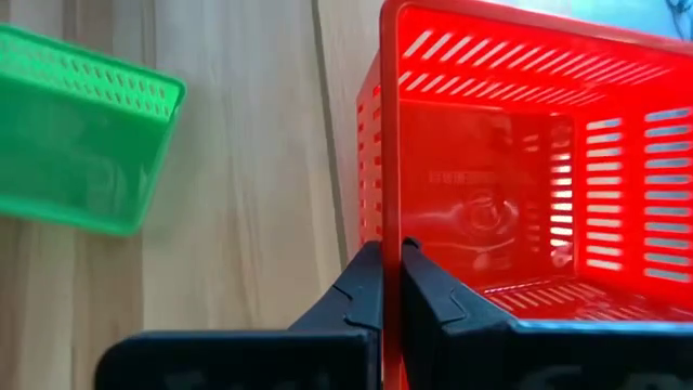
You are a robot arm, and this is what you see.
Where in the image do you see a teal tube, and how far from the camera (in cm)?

I can't spot any teal tube.

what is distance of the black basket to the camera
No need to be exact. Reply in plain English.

This photo doesn't show any black basket.

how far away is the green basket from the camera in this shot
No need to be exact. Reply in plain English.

Roughly 27 cm from the viewpoint.

